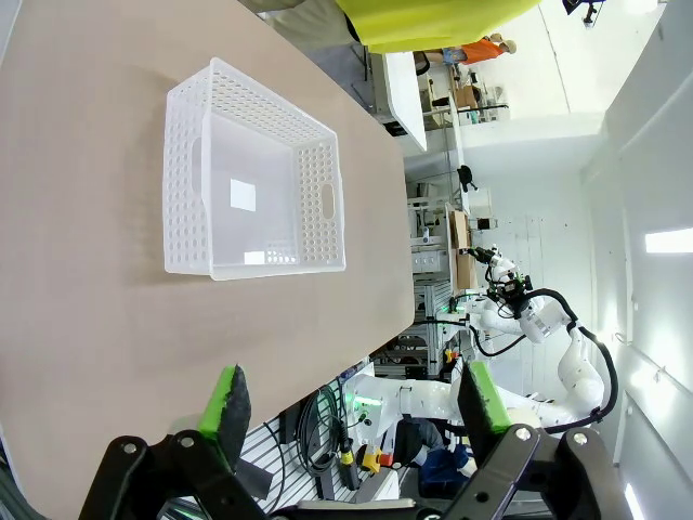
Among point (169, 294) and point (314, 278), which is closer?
point (169, 294)

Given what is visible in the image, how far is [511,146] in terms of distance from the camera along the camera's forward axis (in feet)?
13.674

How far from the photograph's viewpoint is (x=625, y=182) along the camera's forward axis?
11.064 ft

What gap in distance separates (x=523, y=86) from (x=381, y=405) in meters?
4.309

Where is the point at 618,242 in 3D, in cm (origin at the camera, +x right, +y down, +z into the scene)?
(305.6, -26.3, 365.2)

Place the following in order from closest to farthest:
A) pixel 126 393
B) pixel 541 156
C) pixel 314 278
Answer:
pixel 126 393, pixel 314 278, pixel 541 156

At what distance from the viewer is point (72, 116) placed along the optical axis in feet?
0.852

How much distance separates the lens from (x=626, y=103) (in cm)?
307.2

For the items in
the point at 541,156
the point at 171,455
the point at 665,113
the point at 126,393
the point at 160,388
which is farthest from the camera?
the point at 541,156

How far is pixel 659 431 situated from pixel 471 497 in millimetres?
4010

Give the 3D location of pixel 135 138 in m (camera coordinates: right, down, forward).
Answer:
(-0.203, -0.123, 0.328)

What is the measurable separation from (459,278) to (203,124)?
2.405 metres

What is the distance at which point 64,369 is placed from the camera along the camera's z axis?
248 mm

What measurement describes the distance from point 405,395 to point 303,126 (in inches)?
31.35

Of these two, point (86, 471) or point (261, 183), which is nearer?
point (86, 471)

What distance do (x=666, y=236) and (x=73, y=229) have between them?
3.876 meters

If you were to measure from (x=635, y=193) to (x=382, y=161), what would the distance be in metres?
3.577

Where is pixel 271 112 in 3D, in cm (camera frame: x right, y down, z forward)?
(-9.4, -19.3, 46.3)

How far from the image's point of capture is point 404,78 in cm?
150.8

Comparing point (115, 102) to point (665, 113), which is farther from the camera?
point (665, 113)

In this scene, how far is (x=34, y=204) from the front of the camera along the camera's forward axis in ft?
0.762

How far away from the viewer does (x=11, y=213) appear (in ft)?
0.699

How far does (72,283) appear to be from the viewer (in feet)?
0.868
